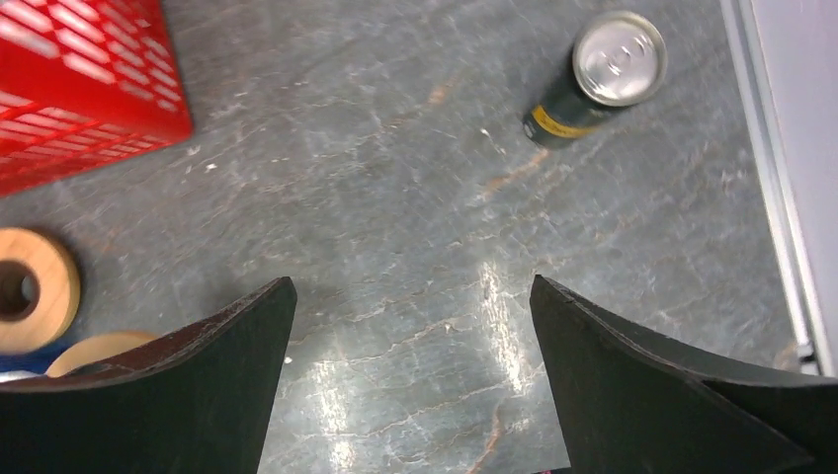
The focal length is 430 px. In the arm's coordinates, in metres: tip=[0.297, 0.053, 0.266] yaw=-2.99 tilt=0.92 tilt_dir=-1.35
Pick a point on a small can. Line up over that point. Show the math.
Small can: pixel (609, 79)
Where the gripper would land: (436, 264)
Gap right in the picture ≈ 0.108 m
Gap up in the picture ≈ 0.114 m
Picture right, in the arm's axes = (cos(yaw), sin(yaw)) = (cos(-2.99), sin(-2.99)) = (-0.989, -0.151)
Picture up, in the arm's axes = (-sin(yaw), cos(yaw)) = (0.151, -0.989)
Move = gap right × picture right + gap up × picture up = 0.108 × (-0.989, -0.151) + 0.114 × (0.151, -0.989) = (-0.090, -0.129) m
Target = tip + move = (0.297, 0.053) + (-0.090, -0.129) = (0.207, -0.076) m
Distance to move = √((-0.090)² + (-0.129)²) = 0.157 m
Already lined up (within 0.02 m)? 0.157 ≥ 0.02, so no
